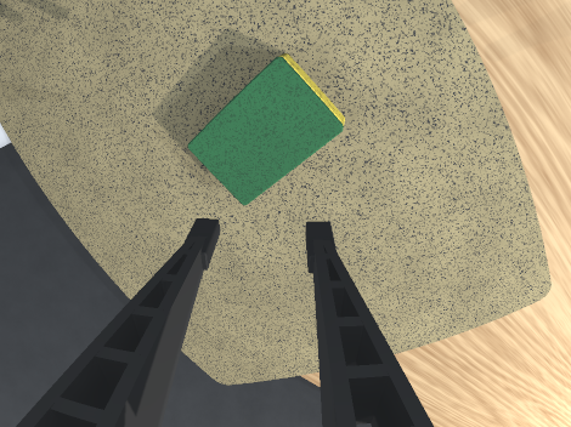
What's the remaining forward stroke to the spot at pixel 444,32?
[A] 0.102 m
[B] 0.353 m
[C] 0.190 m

A

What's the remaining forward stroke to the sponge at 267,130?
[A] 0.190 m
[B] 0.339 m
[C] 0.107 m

C

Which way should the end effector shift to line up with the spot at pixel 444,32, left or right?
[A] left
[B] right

B

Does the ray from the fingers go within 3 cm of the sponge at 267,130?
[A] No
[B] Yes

B

